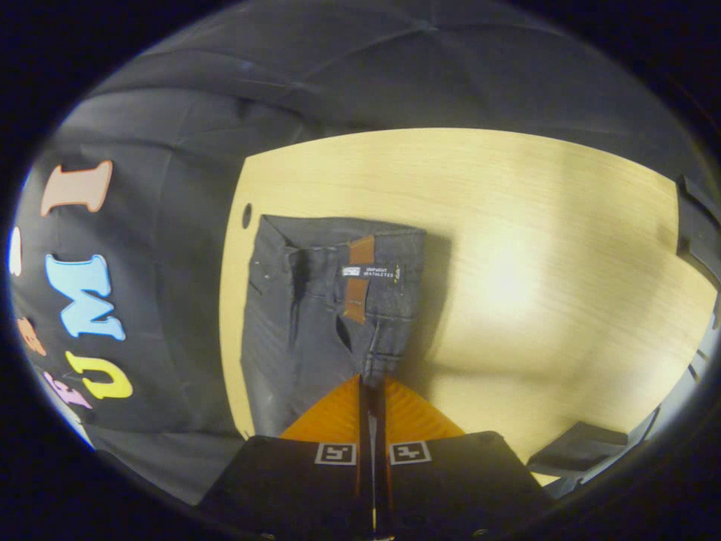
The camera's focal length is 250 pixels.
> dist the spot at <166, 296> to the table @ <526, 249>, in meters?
They're about 0.848 meters apart.
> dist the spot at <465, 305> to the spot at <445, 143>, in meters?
They're about 0.137 meters apart.
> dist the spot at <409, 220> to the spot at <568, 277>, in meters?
They're about 0.119 meters apart.
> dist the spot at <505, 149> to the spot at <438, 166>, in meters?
They're about 0.054 meters apart.
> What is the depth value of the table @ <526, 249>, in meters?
0.115 meters, roughly.
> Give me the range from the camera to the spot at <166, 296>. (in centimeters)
The depth is 56.9 centimeters.
